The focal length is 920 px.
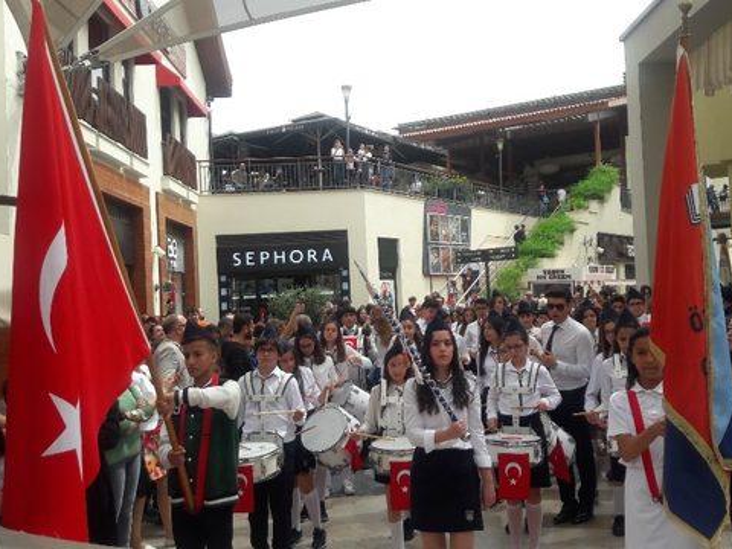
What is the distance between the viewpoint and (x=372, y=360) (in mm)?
12909

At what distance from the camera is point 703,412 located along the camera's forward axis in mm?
4105

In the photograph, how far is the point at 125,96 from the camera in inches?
740

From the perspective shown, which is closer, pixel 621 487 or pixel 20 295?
pixel 20 295

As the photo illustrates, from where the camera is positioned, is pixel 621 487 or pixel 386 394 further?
pixel 621 487

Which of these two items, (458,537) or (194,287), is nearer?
(458,537)

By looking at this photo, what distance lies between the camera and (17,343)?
3.73m

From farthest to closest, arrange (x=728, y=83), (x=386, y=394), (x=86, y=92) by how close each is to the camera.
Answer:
(x=86, y=92), (x=728, y=83), (x=386, y=394)

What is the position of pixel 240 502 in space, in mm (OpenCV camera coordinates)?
(-893, 1619, 6600)

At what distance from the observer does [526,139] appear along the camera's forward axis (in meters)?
39.7

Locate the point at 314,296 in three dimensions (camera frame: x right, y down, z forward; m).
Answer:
(-1.36, 0.59, 24.69)

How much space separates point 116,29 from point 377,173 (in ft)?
40.4

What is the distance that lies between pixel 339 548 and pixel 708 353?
195 inches

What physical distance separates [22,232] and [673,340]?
2.91m

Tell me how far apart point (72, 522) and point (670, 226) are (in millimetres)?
2945

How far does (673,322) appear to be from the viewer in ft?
14.0

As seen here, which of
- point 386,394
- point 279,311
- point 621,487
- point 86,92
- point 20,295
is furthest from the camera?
point 279,311

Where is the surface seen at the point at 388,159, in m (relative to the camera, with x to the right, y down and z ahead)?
(0.79, -4.07, 32.71)

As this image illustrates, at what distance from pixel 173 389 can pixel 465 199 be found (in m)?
27.2

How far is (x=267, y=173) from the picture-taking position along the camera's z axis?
92.0ft

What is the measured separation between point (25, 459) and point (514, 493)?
418 cm

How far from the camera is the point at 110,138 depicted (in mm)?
16517

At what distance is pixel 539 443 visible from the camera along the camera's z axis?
7.24 meters
